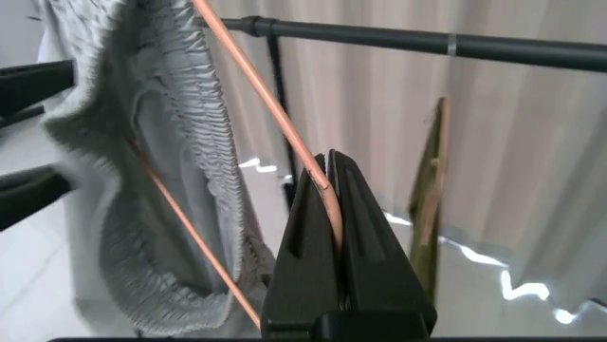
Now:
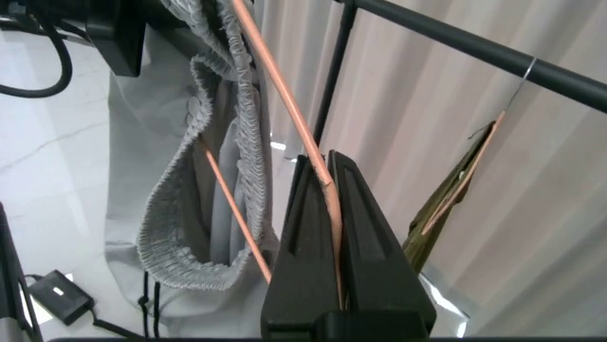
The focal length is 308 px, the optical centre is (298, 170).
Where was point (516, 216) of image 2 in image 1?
[511, 154]
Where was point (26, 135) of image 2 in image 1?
[29, 252]
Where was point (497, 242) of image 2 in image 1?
[504, 185]
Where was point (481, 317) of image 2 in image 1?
[517, 262]
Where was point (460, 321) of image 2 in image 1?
[500, 270]
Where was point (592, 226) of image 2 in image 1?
[584, 139]
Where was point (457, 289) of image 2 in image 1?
[485, 240]
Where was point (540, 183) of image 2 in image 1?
[520, 116]
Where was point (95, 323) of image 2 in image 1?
out of view
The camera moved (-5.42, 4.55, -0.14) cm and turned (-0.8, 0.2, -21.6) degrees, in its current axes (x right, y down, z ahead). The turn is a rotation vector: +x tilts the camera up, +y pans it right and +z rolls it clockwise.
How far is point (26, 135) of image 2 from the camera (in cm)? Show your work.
Match in image 1: (29, 252)
Lens distortion: small
Corrected for the turn = (29, 252) rotated by (0.8, -0.2, 21.6) degrees = (17, 143)
Parallax in x = 17 - 26 = -9 px, too small to triangulate
Depth: about 179.4 cm
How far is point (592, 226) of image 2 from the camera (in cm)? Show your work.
Match in image 1: (584, 139)
Lens distortion: too large to triangulate
Depth: about 87.8 cm
